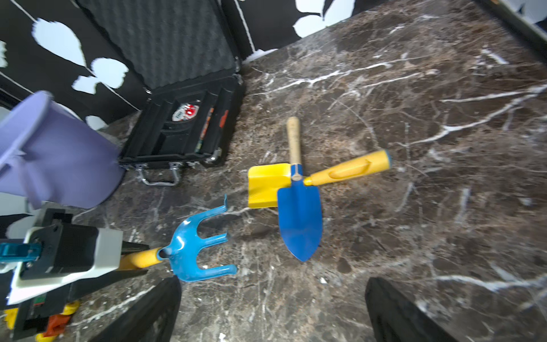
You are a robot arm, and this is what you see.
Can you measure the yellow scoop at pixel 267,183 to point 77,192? Looks like 432mm.
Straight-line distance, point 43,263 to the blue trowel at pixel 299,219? About 238mm.
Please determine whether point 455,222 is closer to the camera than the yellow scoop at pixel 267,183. Yes.
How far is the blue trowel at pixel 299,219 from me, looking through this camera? It's about 264mm away.
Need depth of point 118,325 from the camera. Depth: 64mm.
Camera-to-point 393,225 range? Maybe 234mm.
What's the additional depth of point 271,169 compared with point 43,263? Point 271,169 is 173mm farther back.
